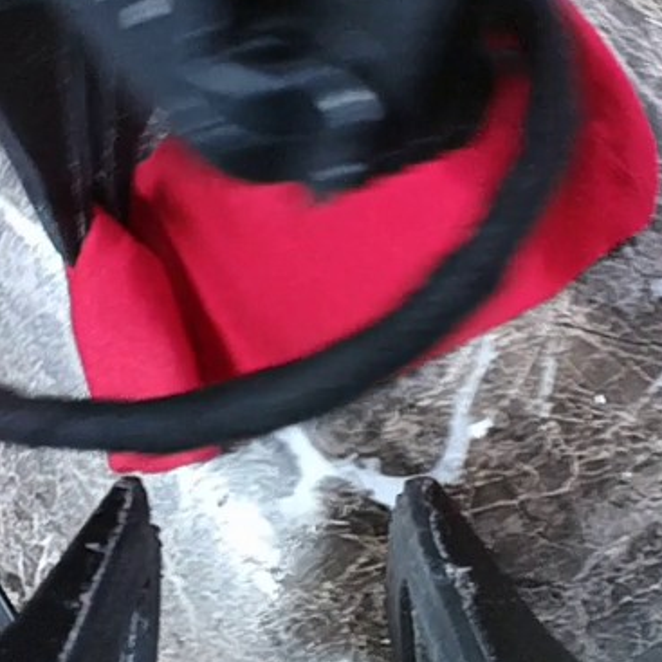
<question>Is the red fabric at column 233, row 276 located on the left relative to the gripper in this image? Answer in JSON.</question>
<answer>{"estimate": true}</answer>
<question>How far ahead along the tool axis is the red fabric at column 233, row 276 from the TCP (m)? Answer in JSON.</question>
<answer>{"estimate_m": 0.077}</answer>
